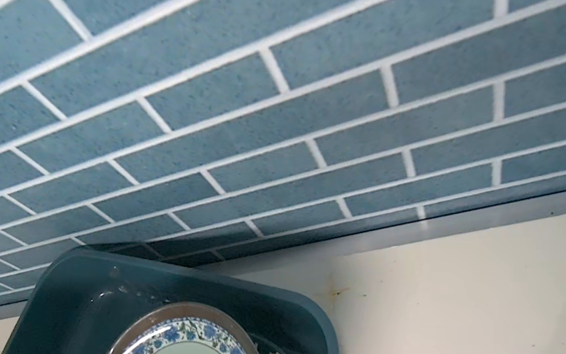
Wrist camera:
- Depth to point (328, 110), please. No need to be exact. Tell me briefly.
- That's 32 centimetres.
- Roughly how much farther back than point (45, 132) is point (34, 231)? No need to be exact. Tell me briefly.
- 11 centimetres behind.
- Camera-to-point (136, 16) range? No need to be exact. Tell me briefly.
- 26 centimetres, roughly.
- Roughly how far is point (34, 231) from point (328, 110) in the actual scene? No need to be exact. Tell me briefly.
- Looks like 33 centimetres.
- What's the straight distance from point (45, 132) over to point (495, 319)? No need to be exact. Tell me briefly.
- Around 37 centimetres.
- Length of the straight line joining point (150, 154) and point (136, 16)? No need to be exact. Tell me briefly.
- ~11 centimetres
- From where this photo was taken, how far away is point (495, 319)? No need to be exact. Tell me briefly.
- About 35 centimetres.
